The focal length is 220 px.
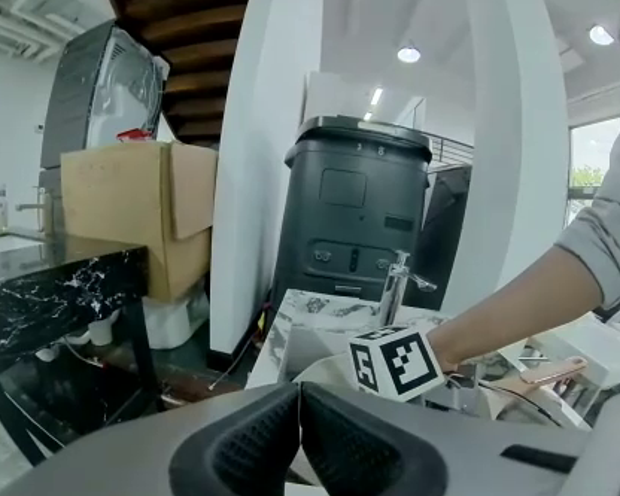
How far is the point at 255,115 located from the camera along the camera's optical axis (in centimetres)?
75.7

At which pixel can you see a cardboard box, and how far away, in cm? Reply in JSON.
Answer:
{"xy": [136, 218], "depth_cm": 54.7}

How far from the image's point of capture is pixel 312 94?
5.927 feet

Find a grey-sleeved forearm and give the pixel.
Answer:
(552, 297)

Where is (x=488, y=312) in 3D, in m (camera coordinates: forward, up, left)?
(0.226, -0.072, -0.216)

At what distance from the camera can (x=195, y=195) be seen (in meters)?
0.64

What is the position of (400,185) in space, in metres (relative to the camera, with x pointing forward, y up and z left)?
(0.818, 0.240, -0.339)

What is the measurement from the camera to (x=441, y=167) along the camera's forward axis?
3.589 feet

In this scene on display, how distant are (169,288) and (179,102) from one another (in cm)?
241.3

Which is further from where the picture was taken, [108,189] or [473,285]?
[473,285]

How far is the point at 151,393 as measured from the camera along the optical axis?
0.60m

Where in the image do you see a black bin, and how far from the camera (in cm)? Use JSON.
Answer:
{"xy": [367, 218], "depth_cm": 82.5}

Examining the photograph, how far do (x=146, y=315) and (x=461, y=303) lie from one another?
1295 millimetres

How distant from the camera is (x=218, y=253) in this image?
0.78 m

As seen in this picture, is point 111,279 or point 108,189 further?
point 108,189

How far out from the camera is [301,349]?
17.38 inches

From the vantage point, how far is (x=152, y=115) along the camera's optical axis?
123.8 centimetres

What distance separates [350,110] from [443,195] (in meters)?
4.80

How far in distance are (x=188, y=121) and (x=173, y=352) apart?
249.5 centimetres

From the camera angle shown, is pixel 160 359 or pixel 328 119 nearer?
pixel 328 119
